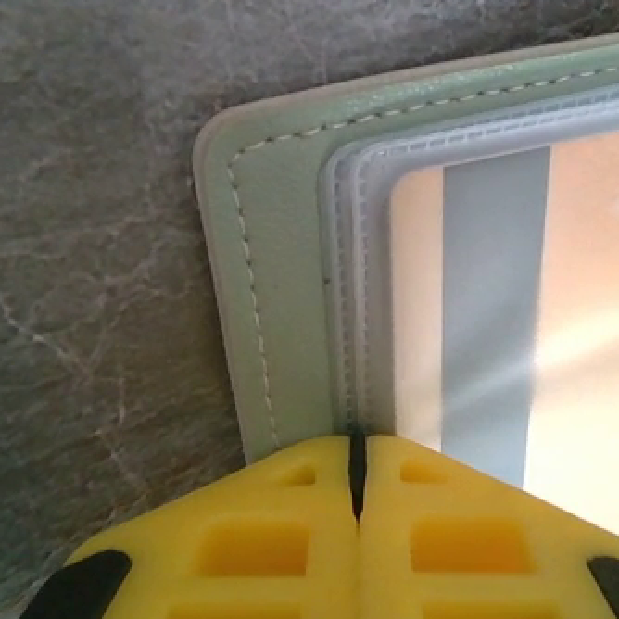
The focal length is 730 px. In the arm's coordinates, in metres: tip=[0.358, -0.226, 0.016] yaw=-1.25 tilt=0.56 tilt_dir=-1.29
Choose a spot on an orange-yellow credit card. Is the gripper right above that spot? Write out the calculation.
Orange-yellow credit card: at (597, 332)
Where the gripper would land: (338, 451)
Offset right in the image: about 0.034 m
Offset up in the image: about 0.013 m
Image right, in the arm's axes = (cos(yaw), sin(yaw)) = (cos(-1.25), sin(-1.25)) = (0.315, -0.949)
Image up, in the arm's axes = (-sin(yaw), cos(yaw)) = (0.949, 0.315)
Move = offset right * image right + offset up * image up = 0.034 * (0.315, -0.949) + 0.013 * (0.949, 0.315) = (0.023, -0.028) m
Goal = tip + move = (0.358, -0.226) + (0.023, -0.028) = (0.381, -0.254) m
Distance to move = sqrt(0.023^2 + (-0.028)^2) = 0.036 m
Lined up (within 0.02 m)? 0.036 >= 0.02, so no
